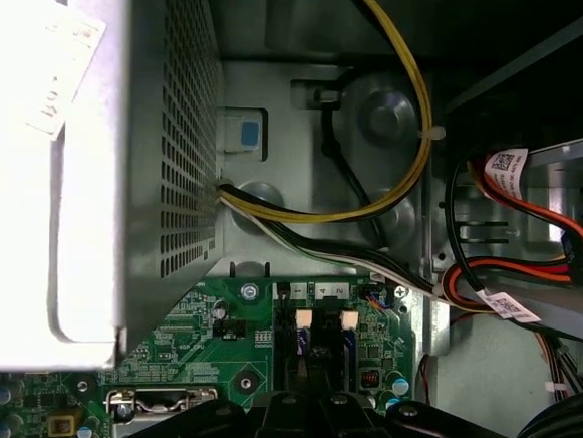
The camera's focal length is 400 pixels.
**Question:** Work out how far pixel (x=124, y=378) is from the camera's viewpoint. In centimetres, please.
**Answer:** 18.3

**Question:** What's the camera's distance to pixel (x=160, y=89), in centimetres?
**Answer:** 6.4

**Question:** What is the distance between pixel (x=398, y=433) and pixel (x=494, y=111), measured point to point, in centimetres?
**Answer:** 12.9

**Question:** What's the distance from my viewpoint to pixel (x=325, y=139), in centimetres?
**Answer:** 20.3

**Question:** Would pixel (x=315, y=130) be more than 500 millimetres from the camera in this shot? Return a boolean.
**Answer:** false

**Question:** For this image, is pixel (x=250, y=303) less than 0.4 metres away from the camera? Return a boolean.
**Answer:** true

